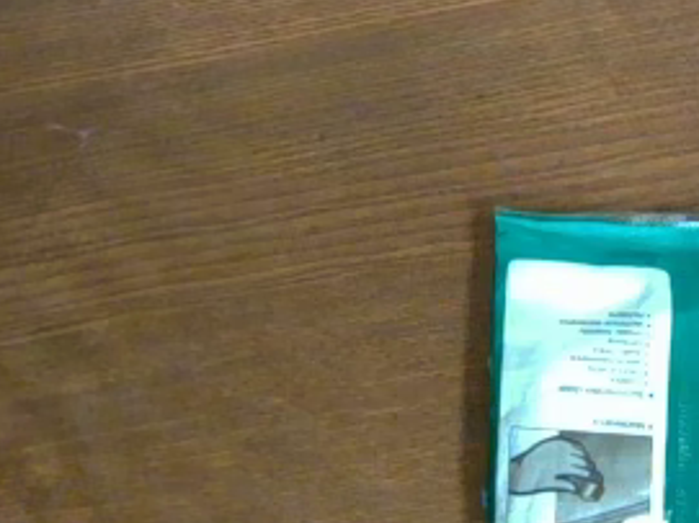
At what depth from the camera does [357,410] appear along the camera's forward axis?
331 millimetres

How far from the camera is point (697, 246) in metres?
0.306

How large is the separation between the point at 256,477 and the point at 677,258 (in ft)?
0.602

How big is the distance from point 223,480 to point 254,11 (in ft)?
0.658

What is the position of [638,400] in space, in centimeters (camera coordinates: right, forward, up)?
(10.5, 29.3, -5.0)

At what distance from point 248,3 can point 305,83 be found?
47mm

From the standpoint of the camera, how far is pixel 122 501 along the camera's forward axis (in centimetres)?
34.3

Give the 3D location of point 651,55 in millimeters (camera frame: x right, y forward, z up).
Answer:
(125, 336, 86)

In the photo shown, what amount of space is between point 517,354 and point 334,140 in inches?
4.71

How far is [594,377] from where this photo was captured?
0.298m

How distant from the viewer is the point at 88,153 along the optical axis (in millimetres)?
377

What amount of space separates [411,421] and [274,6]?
7.47 inches

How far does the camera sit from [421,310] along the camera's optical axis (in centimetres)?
33.4

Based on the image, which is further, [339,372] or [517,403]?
[339,372]

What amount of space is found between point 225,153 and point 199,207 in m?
0.026

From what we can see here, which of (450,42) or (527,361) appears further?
(450,42)

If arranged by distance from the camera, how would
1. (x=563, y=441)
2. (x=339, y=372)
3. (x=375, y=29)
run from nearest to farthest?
1. (x=563, y=441)
2. (x=339, y=372)
3. (x=375, y=29)

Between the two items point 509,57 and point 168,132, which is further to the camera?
point 168,132

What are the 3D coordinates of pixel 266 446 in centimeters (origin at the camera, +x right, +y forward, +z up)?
(-3.2, 33.6, -7.3)

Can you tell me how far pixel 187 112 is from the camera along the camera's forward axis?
372 mm

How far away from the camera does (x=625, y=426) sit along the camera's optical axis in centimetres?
29.2

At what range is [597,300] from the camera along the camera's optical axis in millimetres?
305

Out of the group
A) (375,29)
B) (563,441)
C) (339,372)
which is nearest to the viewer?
(563,441)
